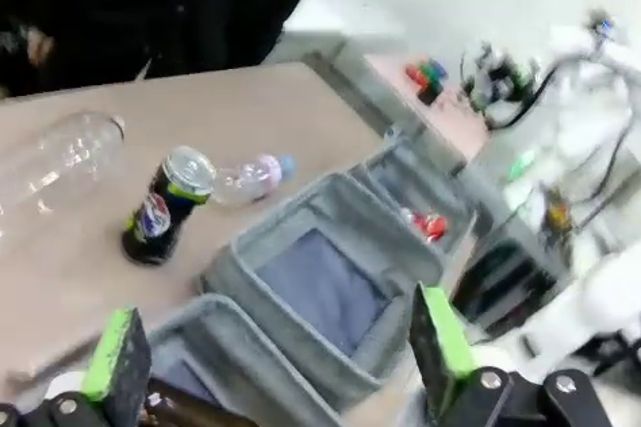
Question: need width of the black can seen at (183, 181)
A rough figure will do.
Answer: roughly 2 inches

